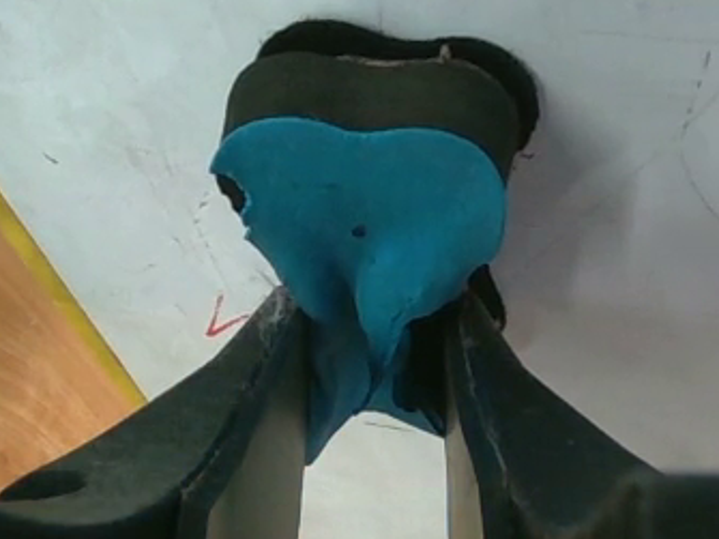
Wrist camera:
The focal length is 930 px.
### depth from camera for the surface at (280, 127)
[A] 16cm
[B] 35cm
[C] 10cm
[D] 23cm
C

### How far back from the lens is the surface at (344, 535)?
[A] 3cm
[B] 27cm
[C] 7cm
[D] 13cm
B

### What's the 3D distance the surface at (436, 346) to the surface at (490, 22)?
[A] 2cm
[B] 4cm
B

